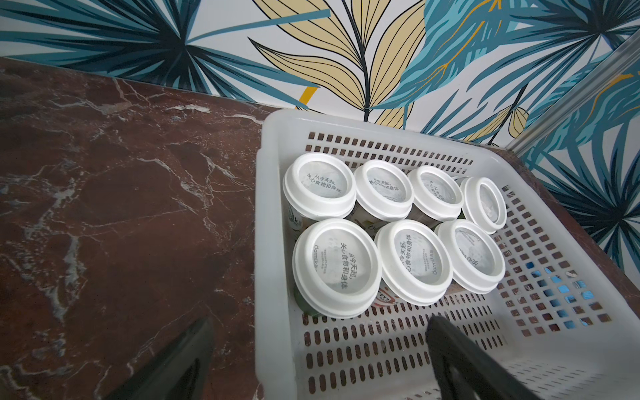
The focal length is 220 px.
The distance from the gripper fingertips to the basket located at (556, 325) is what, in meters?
approx. 0.323 m
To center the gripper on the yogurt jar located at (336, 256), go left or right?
right
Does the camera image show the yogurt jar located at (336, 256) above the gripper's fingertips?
yes
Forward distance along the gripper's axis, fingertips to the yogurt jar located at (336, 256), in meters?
approx. 0.080 m
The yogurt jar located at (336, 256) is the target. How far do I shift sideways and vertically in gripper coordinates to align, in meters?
right by 0.014 m, down by 0.032 m
